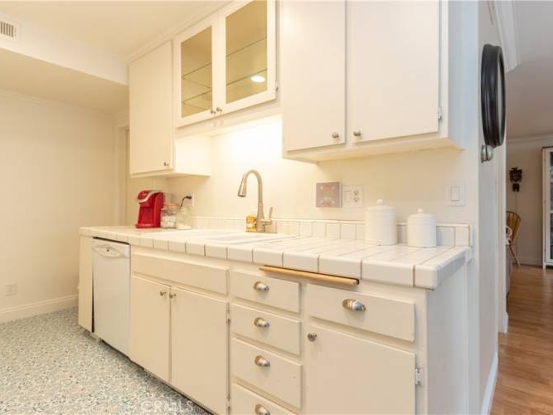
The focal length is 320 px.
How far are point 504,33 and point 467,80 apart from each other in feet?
4.45

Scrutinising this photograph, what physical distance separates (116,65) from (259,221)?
1.93m

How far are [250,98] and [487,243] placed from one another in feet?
4.94

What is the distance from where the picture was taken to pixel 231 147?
2434mm

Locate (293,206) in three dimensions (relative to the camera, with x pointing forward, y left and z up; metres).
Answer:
(2.02, -0.11, 0.01)

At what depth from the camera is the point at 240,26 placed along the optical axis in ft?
6.23

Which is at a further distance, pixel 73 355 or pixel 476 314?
pixel 73 355

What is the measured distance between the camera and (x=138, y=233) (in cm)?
212

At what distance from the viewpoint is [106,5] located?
2.12 metres

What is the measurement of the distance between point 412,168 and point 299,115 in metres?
0.61

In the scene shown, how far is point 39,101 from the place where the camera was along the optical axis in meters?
3.25

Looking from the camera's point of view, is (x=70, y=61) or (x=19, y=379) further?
(x=70, y=61)

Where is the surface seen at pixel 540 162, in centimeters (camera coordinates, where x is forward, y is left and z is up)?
(557, -491, 84)

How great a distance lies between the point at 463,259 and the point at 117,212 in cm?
360

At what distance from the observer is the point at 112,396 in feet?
5.89

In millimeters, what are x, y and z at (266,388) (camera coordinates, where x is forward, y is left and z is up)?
(1278, 37, -727)

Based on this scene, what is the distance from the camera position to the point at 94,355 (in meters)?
2.27

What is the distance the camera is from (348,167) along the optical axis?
175 centimetres

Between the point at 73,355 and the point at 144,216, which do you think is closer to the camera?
the point at 73,355

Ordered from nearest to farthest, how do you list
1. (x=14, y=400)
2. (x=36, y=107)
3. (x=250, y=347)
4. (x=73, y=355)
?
1. (x=250, y=347)
2. (x=14, y=400)
3. (x=73, y=355)
4. (x=36, y=107)

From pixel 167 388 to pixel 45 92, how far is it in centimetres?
285

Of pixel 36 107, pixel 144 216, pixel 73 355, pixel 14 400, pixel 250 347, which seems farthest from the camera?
pixel 36 107

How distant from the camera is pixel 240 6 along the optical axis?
1884 mm
